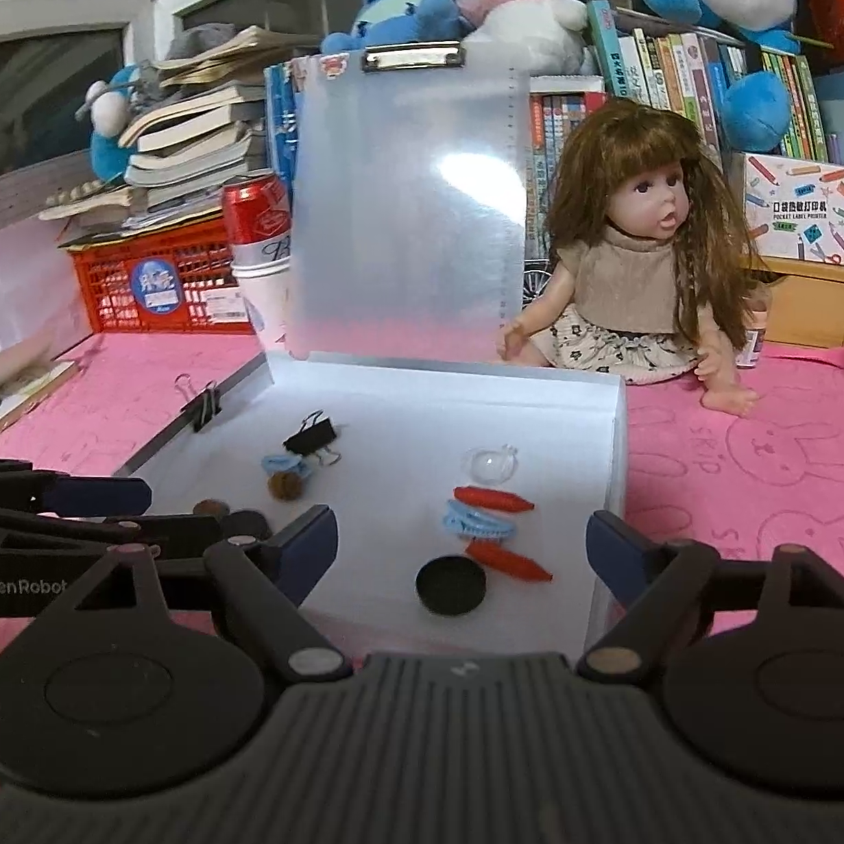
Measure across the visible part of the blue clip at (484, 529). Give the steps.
Real size ≈ 3.5 cm
Edges: (447, 514), (506, 538)
Size in the image = √((506 - 447)² + (538 - 514)²) = 64 px
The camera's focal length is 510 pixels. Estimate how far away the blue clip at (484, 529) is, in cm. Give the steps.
Distance from the camera = focal length · real size / size in the image = 510 · 3.5 / 64 = 27.9 cm
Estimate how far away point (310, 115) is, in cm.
44.4
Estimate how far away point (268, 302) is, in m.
0.474
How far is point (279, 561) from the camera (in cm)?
9.7
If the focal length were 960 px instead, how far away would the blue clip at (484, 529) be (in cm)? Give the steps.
Distance from the camera = focal length · real size / size in the image = 960 · 3.5 / 64 = 52.5 cm
